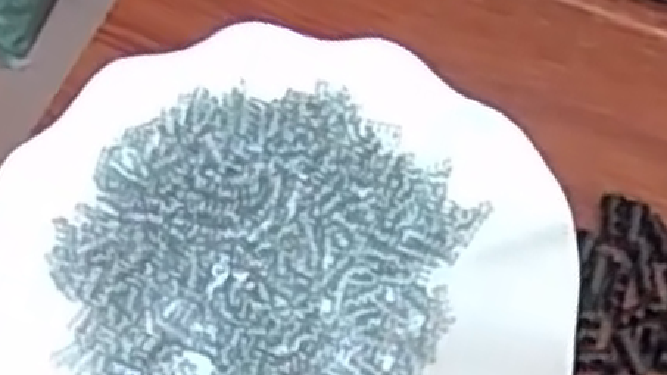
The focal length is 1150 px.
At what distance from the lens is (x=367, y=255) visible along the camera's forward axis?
37.9cm

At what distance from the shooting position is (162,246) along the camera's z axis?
14.67 inches

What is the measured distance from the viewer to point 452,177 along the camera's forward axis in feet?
1.263

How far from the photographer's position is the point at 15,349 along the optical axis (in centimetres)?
35.0

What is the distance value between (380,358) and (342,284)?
1.09 inches

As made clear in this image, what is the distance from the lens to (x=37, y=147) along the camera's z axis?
38.0cm

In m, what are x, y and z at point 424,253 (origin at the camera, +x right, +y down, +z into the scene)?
(0.030, 0.022, 0.379)

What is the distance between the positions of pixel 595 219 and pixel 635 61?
0.073m

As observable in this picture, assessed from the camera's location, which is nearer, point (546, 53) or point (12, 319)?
point (12, 319)

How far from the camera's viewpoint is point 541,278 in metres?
0.363

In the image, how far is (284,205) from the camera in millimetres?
382

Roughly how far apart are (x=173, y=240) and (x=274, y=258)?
0.110ft

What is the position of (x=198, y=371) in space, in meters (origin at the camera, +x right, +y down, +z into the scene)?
(-0.043, 0.058, 0.360)

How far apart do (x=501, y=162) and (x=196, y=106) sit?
0.105m

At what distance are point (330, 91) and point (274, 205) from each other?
4.6cm

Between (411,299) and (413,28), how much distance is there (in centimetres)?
11.5

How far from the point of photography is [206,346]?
14.28 inches

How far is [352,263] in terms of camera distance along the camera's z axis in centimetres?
37.8

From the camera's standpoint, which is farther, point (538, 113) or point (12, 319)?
point (538, 113)

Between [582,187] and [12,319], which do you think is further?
[582,187]

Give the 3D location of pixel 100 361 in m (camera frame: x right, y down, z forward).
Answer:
(-0.073, 0.054, 0.356)
